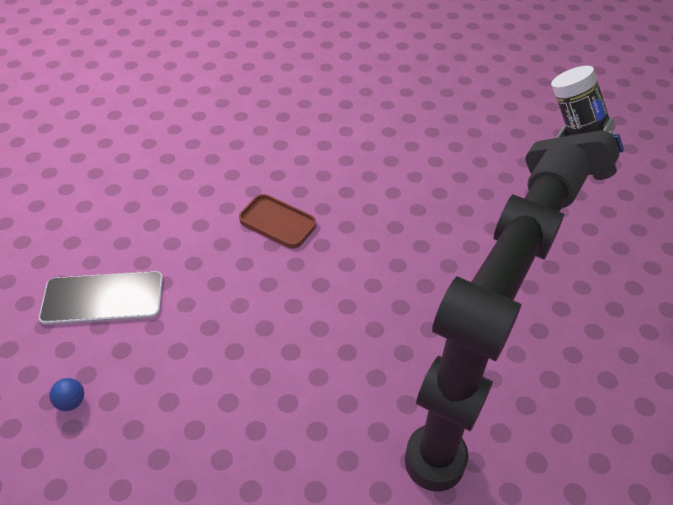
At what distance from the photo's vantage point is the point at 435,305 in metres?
0.953

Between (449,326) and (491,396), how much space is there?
333 millimetres

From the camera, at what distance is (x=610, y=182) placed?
1113 mm

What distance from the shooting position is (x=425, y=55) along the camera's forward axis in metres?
1.334

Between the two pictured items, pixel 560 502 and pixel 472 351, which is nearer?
pixel 472 351

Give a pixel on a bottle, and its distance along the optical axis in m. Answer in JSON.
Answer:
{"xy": [581, 104], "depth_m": 0.831}

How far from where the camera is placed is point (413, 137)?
1179 mm

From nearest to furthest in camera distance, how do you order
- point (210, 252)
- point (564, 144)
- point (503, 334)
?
point (503, 334)
point (564, 144)
point (210, 252)

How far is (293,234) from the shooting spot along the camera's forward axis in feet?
3.381

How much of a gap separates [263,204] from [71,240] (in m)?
0.288

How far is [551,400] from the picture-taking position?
86.1cm

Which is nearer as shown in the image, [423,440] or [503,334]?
[503,334]

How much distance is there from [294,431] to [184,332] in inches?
8.18

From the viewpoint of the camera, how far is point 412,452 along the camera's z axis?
77.9 cm

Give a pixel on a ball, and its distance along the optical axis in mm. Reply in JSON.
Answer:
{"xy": [66, 394], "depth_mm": 820}

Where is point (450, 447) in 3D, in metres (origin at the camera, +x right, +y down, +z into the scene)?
(0.120, 0.205, 0.728)

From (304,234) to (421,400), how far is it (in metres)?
0.412

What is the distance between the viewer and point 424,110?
1.226 m

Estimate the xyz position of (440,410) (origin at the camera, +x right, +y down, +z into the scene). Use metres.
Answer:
(0.100, 0.151, 0.662)
